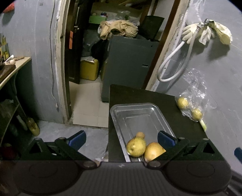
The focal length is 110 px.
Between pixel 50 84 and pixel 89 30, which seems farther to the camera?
pixel 89 30

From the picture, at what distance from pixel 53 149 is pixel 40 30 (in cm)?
78.1

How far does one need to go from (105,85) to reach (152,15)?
1.283m

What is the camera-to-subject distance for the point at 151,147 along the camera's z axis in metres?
0.280

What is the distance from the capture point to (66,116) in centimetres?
102.5

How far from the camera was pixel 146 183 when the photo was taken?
0.045 metres

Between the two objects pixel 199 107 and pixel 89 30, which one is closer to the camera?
pixel 199 107

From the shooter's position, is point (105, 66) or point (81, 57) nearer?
point (105, 66)

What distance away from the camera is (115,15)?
1366 millimetres

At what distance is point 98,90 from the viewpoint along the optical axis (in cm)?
161.4

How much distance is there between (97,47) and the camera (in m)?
1.368

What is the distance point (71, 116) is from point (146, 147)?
1.098 metres

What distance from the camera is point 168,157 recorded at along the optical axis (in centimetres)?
6.7

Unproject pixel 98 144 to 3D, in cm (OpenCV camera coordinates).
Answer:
(-23.7, 39.4, 104.2)

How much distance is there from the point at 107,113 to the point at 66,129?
52.1cm

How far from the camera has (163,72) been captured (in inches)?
30.31

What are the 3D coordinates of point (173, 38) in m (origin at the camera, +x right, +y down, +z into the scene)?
(0.331, -0.437, 0.589)
